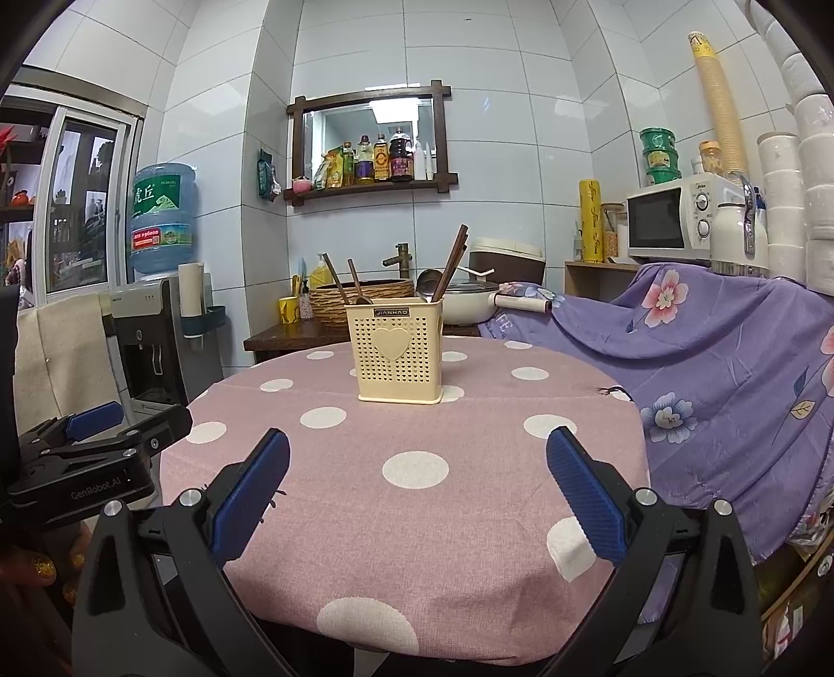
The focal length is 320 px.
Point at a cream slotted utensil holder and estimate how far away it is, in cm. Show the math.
Location: (395, 335)
Edge pixels: (352, 350), (441, 350)
Size in pixels = 441 - 352 = 89 px
Actual size ≈ 13.6 cm
Depth = focal length · actual size / size in pixels = 320 · 13.6 / 89 = 48.9 cm
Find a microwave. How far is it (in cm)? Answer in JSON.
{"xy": [670, 217], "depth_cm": 69.8}
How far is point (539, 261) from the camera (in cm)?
114.5
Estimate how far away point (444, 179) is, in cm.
124.5
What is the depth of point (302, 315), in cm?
129.4
